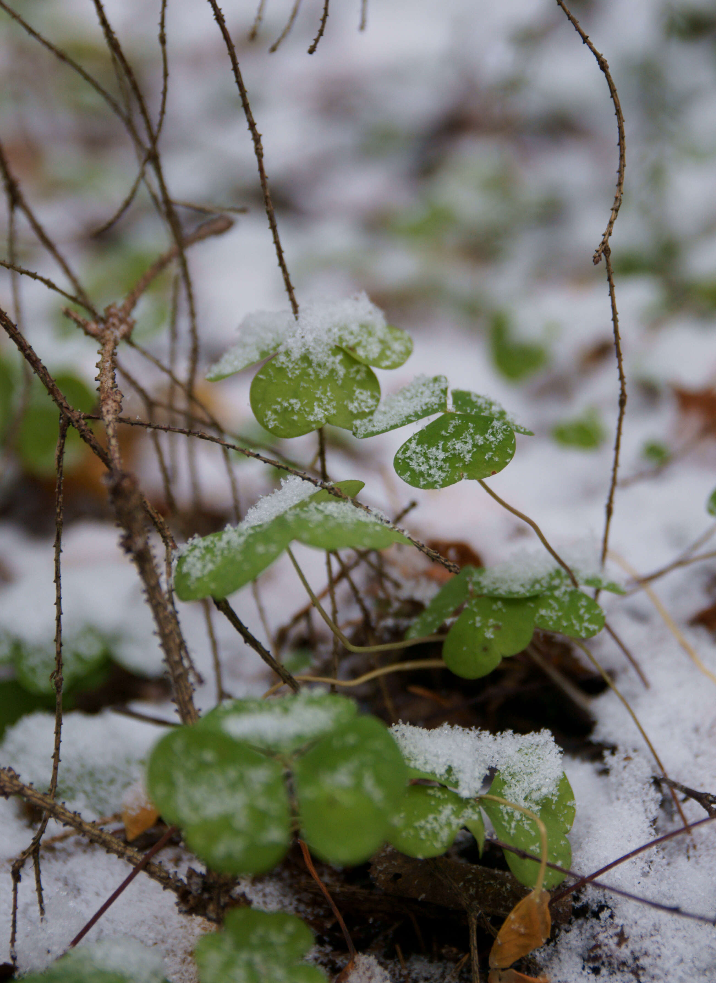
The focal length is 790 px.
the out-of-focus green leaf at (349,791) breadth (inches): 0.7
depth to the out-of-focus green leaf at (349,791) (inches): 3.6
